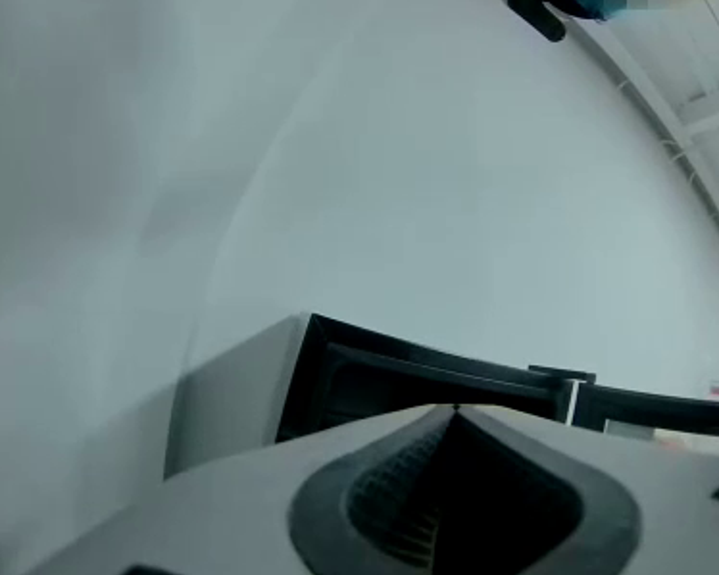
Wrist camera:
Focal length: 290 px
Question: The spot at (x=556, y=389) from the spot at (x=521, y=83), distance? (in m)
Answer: 1.137 m

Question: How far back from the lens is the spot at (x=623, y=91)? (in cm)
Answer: 105.0 cm

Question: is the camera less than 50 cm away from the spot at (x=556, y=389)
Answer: yes

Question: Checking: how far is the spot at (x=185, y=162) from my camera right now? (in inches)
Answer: 21.9 in

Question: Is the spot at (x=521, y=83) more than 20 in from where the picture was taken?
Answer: yes

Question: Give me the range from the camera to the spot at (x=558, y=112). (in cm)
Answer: 88.8 cm

